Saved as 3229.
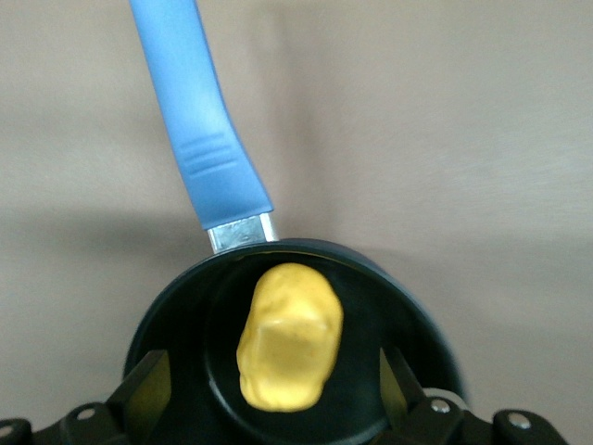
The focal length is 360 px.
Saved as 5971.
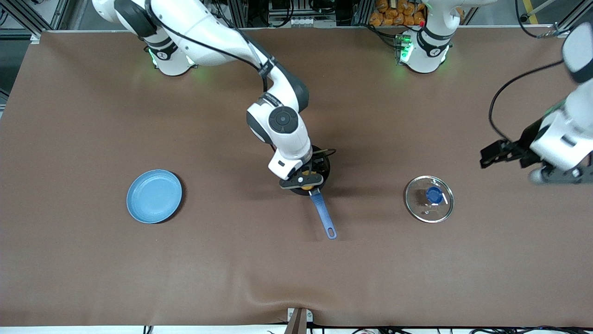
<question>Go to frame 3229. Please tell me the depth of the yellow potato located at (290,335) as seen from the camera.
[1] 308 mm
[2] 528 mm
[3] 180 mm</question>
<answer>[3] 180 mm</answer>
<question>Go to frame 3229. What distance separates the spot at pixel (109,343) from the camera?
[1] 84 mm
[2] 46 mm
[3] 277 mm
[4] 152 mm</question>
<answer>[3] 277 mm</answer>
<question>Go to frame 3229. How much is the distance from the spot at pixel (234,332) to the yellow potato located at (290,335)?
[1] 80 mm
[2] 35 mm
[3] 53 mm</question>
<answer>[1] 80 mm</answer>
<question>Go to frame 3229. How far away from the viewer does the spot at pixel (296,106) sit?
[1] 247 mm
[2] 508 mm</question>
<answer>[1] 247 mm</answer>
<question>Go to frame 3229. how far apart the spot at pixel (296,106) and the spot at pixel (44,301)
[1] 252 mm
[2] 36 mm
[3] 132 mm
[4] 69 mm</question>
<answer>[1] 252 mm</answer>
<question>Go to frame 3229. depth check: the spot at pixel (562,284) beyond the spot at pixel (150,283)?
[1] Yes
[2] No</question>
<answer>[2] No</answer>
